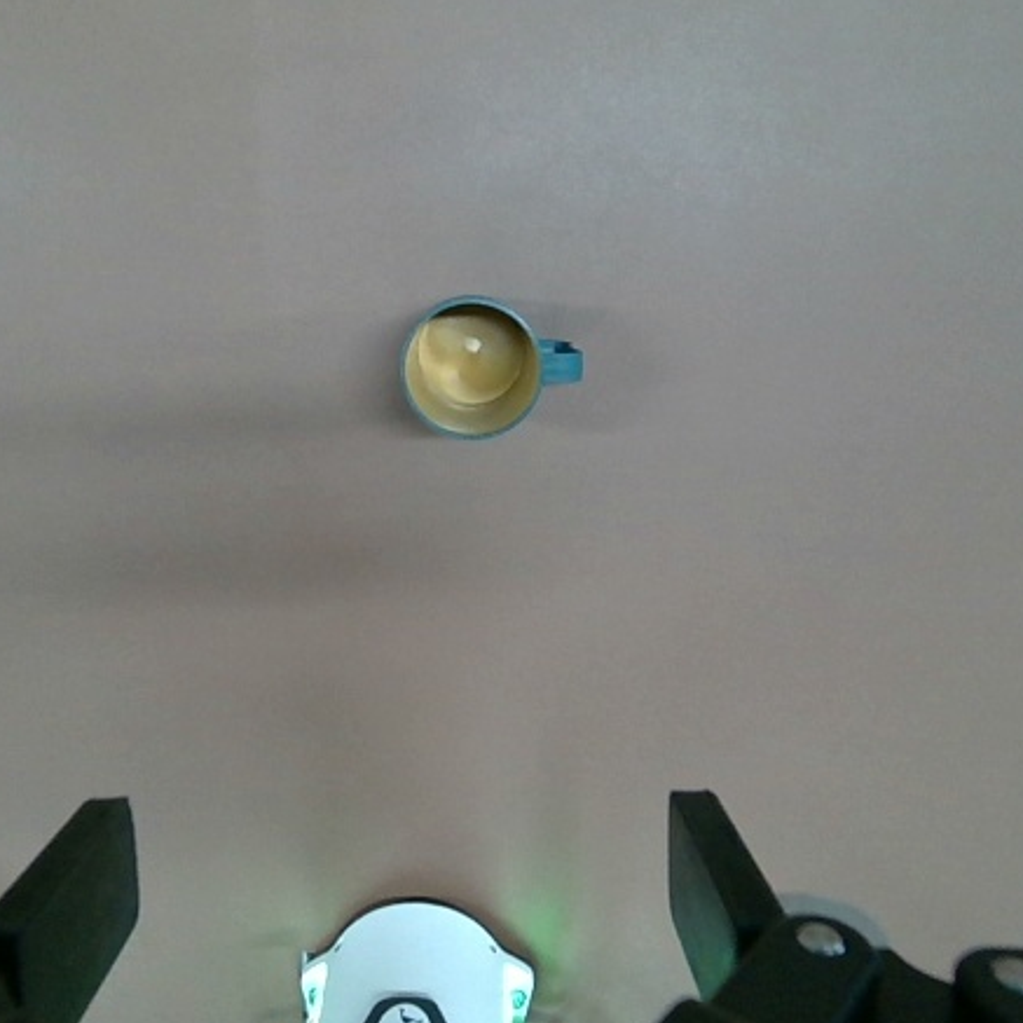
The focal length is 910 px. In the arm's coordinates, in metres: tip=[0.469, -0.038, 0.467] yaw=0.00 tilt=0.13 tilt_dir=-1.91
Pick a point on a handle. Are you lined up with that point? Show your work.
Handle: pixel (558, 354)
Going straight down, the gripper lands at: (469, 408)
Error right in the image ≈ 0.058 m
Error up in the image ≈ 0.038 m
Image right, in the arm's axes = (cos(yaw), sin(yaw)) = (cos(0.00), sin(0.00)) = (1.000, 0.000)
Image up, in the arm's axes = (-sin(yaw), cos(yaw)) = (0.000, 1.000)
Move = error right × image right + error up × image up = 0.058 × (1.000, 0.000) + 0.038 × (0.000, 1.000) = (0.058, 0.038) m
New position = tip + move = (0.469, -0.038) + (0.058, 0.038) = (0.527, 0.000) m
Length of the move = √(0.058² + 0.038²) = 0.069 m
Lined up (within 0.02 m)? 0.069 ≥ 0.02, so no
